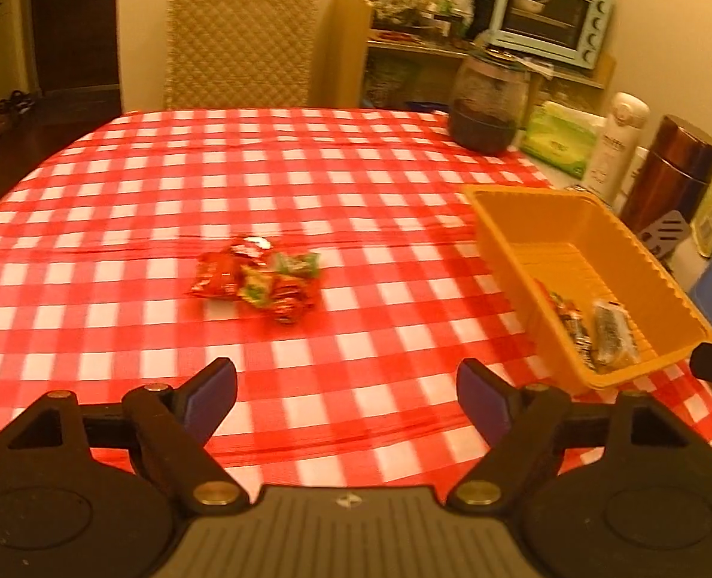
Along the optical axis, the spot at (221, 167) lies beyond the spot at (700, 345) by 37.6 cm.
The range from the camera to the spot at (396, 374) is 36.4 cm.
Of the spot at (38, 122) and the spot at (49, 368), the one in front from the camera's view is the spot at (49, 368).
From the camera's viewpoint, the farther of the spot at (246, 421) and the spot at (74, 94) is the spot at (74, 94).
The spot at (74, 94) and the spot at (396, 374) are 322.2 cm apart.
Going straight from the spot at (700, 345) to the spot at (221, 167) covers 55.5 cm.
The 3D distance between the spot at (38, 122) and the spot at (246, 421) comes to 287.8 cm.
